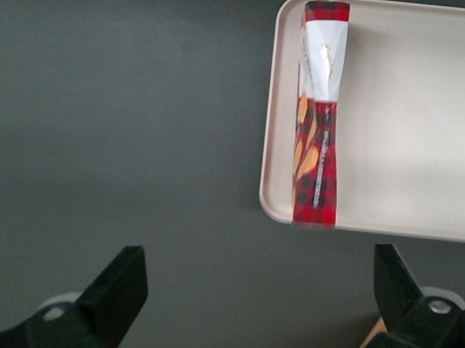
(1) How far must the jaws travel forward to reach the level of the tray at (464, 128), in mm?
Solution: 292 mm
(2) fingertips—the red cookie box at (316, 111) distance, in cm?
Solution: 21.1 cm
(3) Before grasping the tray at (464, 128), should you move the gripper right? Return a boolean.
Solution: true
